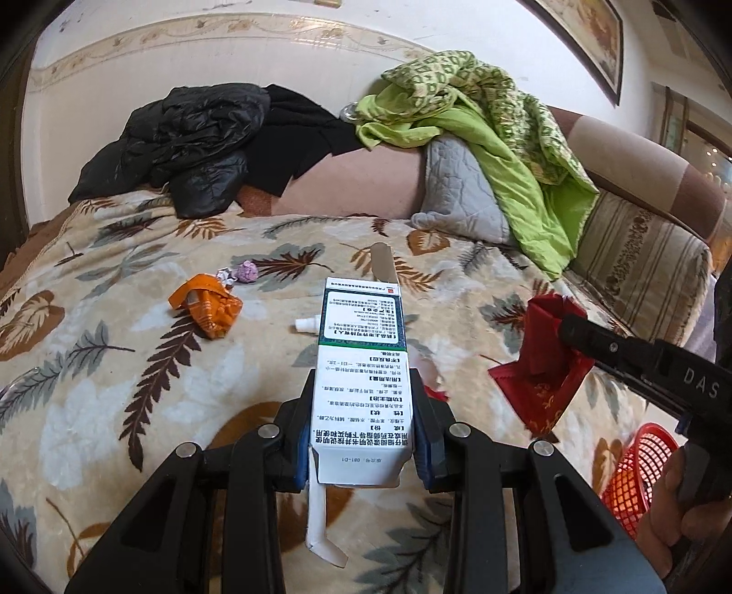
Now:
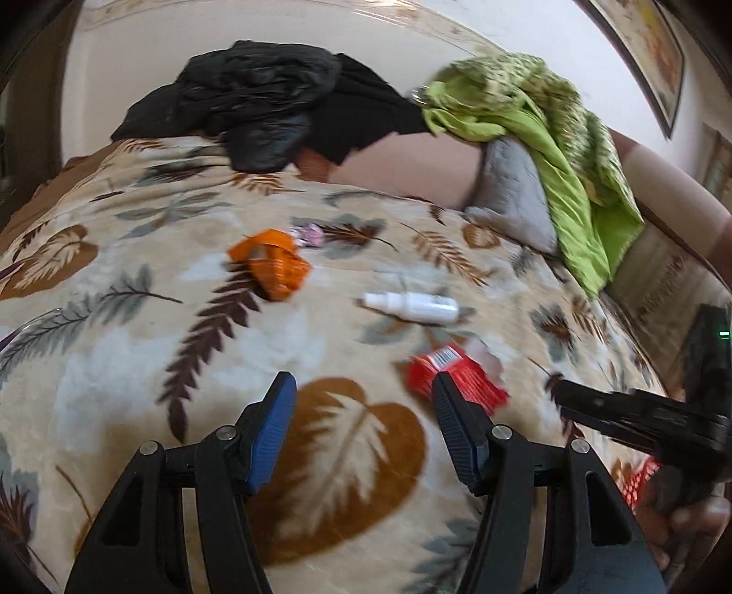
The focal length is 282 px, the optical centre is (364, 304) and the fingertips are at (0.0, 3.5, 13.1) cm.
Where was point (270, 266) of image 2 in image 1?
[202, 308]
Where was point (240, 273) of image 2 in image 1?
[182, 317]
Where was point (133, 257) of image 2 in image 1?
[93, 316]
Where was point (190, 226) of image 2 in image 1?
[136, 281]
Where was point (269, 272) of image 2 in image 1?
[202, 314]
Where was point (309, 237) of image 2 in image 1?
[243, 274]
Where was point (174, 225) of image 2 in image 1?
[125, 282]
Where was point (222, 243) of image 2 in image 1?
[166, 292]
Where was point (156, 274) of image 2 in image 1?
[112, 328]
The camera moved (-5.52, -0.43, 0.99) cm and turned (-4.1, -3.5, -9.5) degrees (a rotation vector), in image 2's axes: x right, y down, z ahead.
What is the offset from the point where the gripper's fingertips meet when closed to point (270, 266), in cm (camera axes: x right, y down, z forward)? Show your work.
In image 1: (202, 308)
Lens distortion: too large to triangulate
Estimated depth ≈ 23.8 cm
Right of the camera ≈ -8.3 cm
Down from the camera ≈ -3.4 cm
From the fingertips = (right, down, depth) - fingertips = (-8.3, -3.4, 23.8) - (0.0, 3.5, 13.1) = (-8.3, -6.9, 10.7) cm
Would closing now pinch that exact spot? no
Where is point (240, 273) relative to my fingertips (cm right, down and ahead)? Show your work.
In image 1: (182, 317)
Lens distortion: too large to triangulate
Estimated depth ≈ 26.7 cm
Right of the camera ≈ -12.6 cm
Down from the camera ≈ -3.2 cm
From the fingertips = (right, down, depth) - fingertips = (-12.6, -3.2, 26.7) - (0.0, 3.5, 13.1) = (-12.6, -6.7, 13.6) cm
Would closing now pinch that exact spot? no
